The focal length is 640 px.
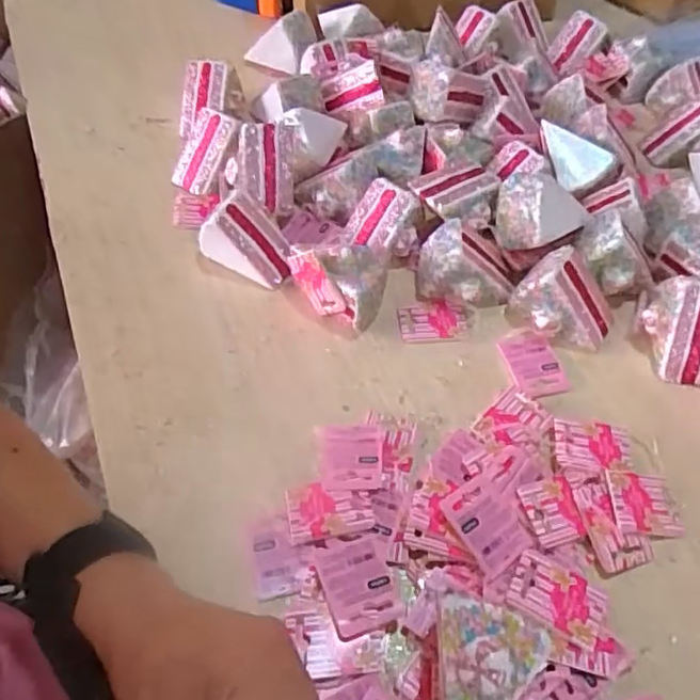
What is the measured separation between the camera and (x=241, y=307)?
2.019 ft

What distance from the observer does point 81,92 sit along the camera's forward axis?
848 mm

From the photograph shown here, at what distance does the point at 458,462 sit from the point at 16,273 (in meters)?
0.86

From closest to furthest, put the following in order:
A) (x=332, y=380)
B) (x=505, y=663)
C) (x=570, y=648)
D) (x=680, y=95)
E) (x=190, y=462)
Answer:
1. (x=505, y=663)
2. (x=570, y=648)
3. (x=190, y=462)
4. (x=332, y=380)
5. (x=680, y=95)

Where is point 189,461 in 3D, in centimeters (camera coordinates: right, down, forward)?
(-12.8, 8.9, 51.2)

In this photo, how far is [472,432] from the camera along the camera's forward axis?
522 millimetres

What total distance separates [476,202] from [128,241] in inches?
14.20

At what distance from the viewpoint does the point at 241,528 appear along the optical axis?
47.5cm

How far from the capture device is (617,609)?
0.45 m

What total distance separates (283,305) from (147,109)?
0.38 metres

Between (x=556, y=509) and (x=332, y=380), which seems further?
(x=332, y=380)

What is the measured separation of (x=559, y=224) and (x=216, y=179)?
359 millimetres

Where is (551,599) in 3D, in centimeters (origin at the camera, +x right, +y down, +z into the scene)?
(13.6, 16.8, 43.2)

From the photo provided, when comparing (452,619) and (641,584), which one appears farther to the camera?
(641,584)

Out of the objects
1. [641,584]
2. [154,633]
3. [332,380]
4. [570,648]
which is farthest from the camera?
[332,380]

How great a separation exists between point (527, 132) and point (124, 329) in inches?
18.32

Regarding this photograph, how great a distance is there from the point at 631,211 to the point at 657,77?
335 mm

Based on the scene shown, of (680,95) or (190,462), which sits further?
(680,95)

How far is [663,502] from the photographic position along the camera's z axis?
19.50 inches

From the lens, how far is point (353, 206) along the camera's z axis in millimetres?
653

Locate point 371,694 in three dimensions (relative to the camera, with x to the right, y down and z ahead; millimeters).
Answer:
(14, 216, 403)

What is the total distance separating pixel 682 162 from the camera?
0.76 metres

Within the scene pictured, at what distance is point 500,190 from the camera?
631 millimetres
